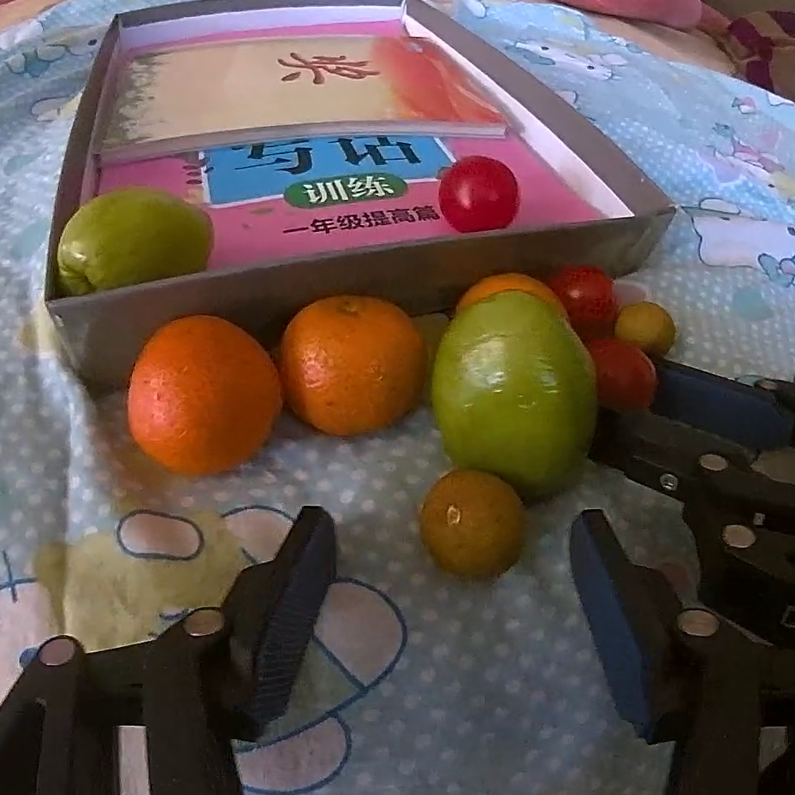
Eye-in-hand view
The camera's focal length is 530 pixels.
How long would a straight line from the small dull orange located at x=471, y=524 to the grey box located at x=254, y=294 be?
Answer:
Close to 81mm.
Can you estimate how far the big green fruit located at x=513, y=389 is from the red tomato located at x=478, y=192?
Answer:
Looks like 92mm.
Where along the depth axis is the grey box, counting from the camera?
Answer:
Looks like 131mm.
